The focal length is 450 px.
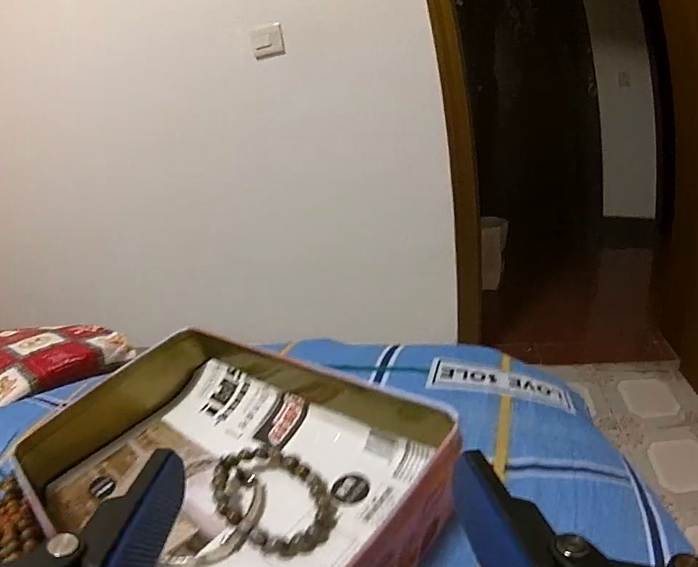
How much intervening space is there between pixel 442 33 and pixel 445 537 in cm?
112.6

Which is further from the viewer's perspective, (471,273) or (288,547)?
(471,273)

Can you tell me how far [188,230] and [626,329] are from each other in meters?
1.59

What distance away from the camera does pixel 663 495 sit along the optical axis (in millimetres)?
735

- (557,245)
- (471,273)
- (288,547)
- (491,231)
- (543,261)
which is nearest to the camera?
(288,547)

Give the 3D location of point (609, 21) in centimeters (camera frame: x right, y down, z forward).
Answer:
(161.3, -166.3, 202.3)

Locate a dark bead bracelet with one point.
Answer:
[271,502]

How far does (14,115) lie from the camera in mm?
1217

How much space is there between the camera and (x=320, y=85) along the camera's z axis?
1092 millimetres

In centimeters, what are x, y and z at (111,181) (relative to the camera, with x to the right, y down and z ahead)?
(-76.0, -35.5, 127.3)

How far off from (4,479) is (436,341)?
122.9cm

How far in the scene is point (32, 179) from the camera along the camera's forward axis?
4.293ft

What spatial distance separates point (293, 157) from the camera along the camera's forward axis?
117.7cm

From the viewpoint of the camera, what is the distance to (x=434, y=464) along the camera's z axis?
146mm

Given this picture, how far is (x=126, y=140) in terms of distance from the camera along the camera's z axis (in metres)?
1.22

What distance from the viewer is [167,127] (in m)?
1.19

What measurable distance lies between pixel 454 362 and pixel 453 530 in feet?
0.42

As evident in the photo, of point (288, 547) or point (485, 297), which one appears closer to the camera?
point (288, 547)
